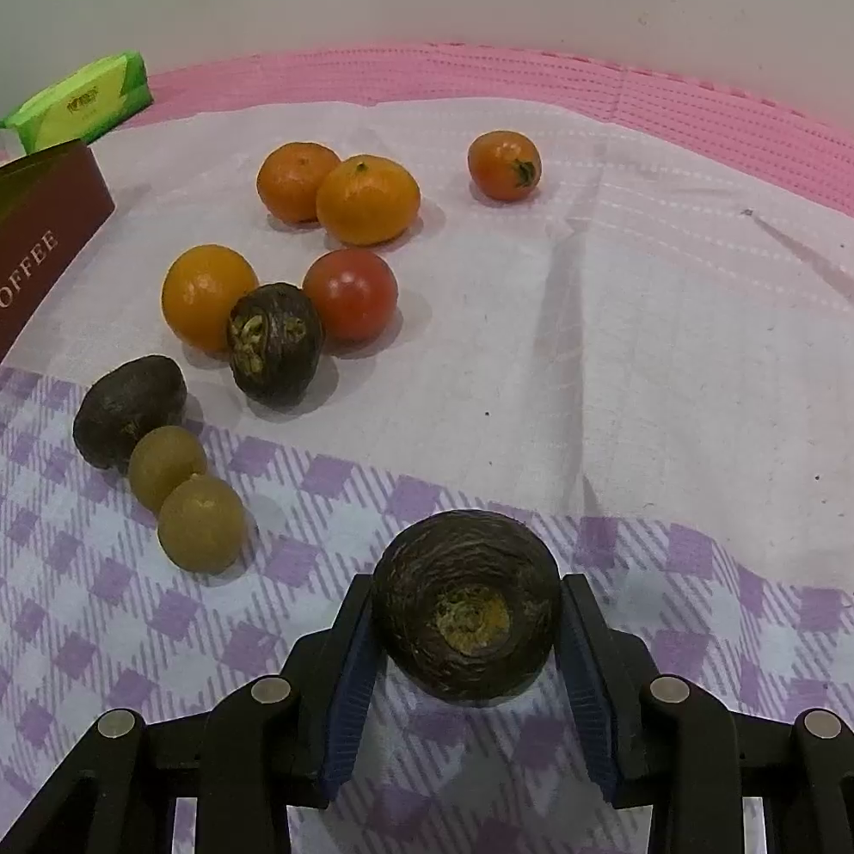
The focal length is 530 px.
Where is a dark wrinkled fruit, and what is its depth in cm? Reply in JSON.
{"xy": [275, 334], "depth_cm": 13.7}
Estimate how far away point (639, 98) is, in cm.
28.7
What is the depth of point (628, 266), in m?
0.18
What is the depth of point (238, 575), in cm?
12.9
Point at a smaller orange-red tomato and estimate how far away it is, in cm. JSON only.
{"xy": [352, 287], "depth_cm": 15.1}
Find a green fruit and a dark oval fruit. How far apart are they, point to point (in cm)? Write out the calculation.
Green fruit: at (170, 454), depth: about 12.6 cm
Dark oval fruit: at (466, 586), depth: about 10.2 cm
Offset across the image: about 8.3 cm
Depth offset = 12.6 - 10.2 = 2.4 cm
Total distance = sqrt(offset across the image^2 + depth offset^2) = sqrt(8.3^2 + 2.4^2) = 8.6 cm
